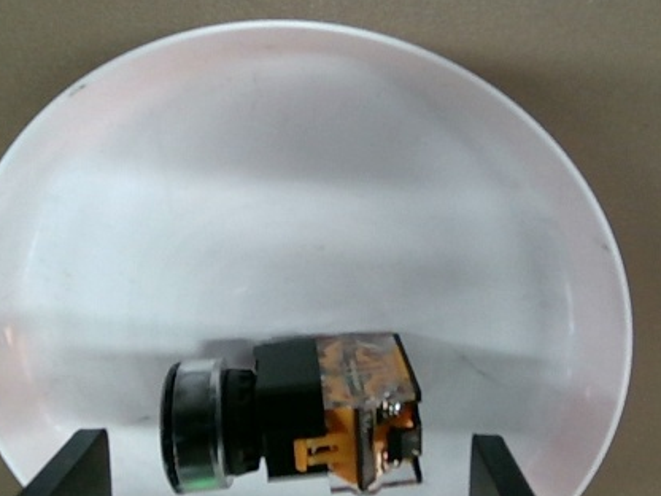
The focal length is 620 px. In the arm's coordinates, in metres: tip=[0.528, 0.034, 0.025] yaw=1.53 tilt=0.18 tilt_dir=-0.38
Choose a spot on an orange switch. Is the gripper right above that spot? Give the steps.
Orange switch: pixel (294, 433)
Going straight down, the gripper lands at: (295, 449)
Gap right in the image: about 0.001 m
Gap up in the image: about 0.010 m
Image right, in the arm's axes = (cos(yaw), sin(yaw)) = (cos(1.53), sin(1.53)) = (0.041, 0.999)
Image up, in the arm's axes = (-sin(yaw), cos(yaw)) = (-0.999, 0.041)
Move = gap right * image right + gap up * image up = 0.001 * (0.041, 0.999) + 0.010 * (-0.999, 0.041) = (-0.010, 0.001) m
Goal = tip + move = (0.528, 0.034) + (-0.010, 0.001) = (0.518, 0.035) m
Distance to move = sqrt((-0.010)^2 + 0.001^2) = 0.010 m
Lined up (within 0.02 m)? 0.010 < 0.02, so yes
